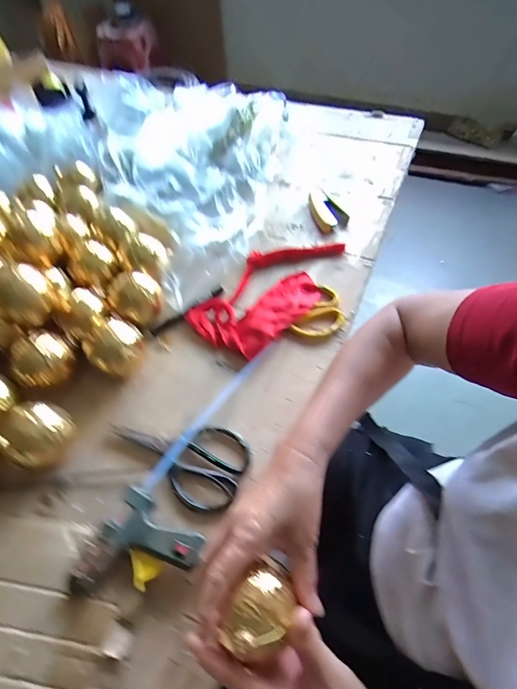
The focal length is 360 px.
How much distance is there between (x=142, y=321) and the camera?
20.99 inches

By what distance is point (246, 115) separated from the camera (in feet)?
2.400

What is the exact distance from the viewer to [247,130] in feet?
2.453

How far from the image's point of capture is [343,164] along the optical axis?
0.753m

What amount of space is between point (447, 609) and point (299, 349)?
13.05 inches

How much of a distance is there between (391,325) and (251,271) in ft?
0.998

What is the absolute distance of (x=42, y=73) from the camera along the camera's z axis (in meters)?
0.930

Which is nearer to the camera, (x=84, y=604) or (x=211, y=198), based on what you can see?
(x=84, y=604)

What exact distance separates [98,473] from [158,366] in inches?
6.36

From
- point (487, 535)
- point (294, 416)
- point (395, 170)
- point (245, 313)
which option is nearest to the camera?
point (487, 535)

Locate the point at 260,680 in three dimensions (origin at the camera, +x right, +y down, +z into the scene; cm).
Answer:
(0.2, 24.9, 25.3)

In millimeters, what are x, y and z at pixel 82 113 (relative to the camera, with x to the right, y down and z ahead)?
(-381, -498, 812)

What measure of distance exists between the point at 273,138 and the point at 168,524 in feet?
2.449

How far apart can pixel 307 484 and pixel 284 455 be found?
0.032 meters

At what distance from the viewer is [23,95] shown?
2.948 ft

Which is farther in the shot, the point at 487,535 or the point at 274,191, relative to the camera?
the point at 274,191

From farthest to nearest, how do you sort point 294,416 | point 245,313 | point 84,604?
point 245,313
point 294,416
point 84,604

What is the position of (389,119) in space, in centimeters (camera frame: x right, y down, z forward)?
(30.1, -51.7, 86.8)

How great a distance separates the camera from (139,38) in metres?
2.246

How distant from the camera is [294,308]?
1.794 ft

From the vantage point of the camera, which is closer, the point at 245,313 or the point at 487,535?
the point at 487,535

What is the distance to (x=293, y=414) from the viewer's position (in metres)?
0.473

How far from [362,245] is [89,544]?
2.009 feet
